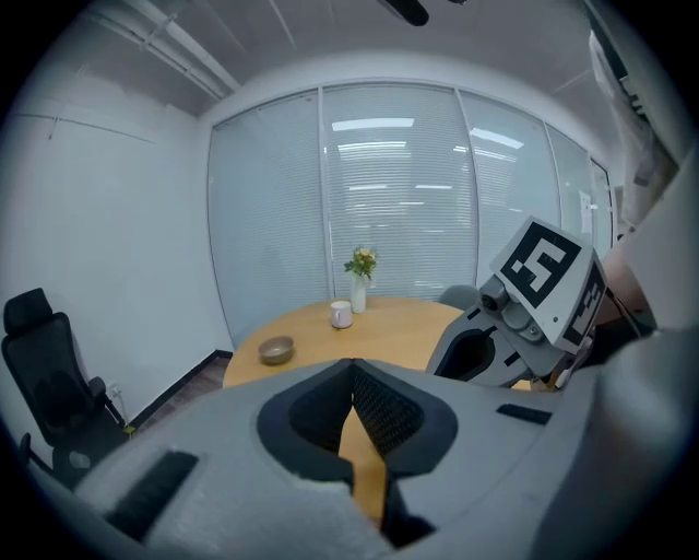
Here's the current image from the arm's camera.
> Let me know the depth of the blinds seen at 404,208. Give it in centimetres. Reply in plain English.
Estimated at 99.8 centimetres.
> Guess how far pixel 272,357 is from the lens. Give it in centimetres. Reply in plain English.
Its depth is about 42.1 centimetres.
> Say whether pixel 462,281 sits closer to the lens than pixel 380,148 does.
no
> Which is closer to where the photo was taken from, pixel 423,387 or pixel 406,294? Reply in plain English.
It looks like pixel 423,387 is nearer.
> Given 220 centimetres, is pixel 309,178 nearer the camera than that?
yes
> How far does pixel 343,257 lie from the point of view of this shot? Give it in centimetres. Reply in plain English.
111.6 centimetres, roughly.
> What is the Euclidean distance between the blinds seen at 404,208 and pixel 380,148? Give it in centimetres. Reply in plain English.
I'd say 44.7 centimetres.
